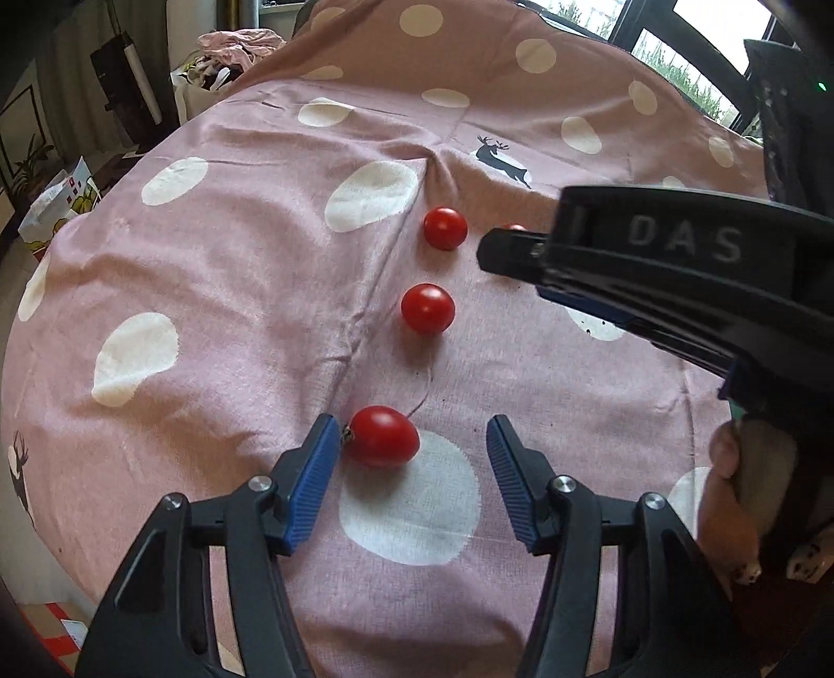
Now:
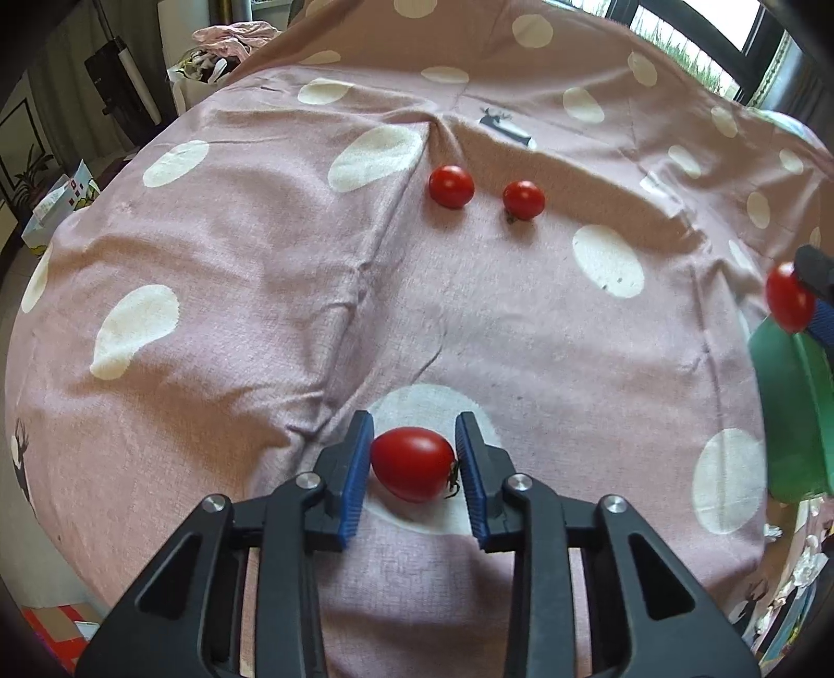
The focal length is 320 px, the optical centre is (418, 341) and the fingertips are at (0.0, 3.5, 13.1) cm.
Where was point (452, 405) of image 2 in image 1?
[436, 448]
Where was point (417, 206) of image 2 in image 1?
[411, 249]
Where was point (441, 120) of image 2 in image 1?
[439, 155]
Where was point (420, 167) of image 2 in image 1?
[415, 208]
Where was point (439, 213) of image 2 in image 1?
[431, 255]
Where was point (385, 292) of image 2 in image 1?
[378, 339]
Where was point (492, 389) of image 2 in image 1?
[474, 434]
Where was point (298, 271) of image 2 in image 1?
[296, 319]
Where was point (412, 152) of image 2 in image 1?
[408, 193]
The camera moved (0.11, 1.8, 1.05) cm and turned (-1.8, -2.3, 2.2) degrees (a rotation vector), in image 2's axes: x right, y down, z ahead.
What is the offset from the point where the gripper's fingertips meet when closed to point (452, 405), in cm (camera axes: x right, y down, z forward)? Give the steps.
In image 1: (436, 448)
Lens distortion: too large to triangulate
Depth ≈ 13.8 cm
Right of the camera = (x - centre x) * depth / focal length = (452 - 418) * 13.8 / 320 = 1.5 cm
Down from the camera = (y - centre y) * depth / focal length = (405 - 341) * 13.8 / 320 = 2.8 cm
Offset = (right, down, depth) - fingertips = (1.5, 2.8, 13.8) - (0.0, 3.5, 13.1) = (1.5, -0.7, 0.7) cm
Would closing now pinch that exact spot? maybe
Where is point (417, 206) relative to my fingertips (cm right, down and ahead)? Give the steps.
In image 1: (411, 249)
Lens distortion: too large to triangulate
Depth ≈ 17.9 cm
Right of the camera ≈ 0.0 cm
Down from the camera ≈ -8.0 cm
Offset = (right, down, depth) - fingertips = (0.0, -8.0, 17.9) - (0.0, 3.5, 13.1) = (0.0, -11.5, 4.8) cm
Would closing now pinch that exact spot? no
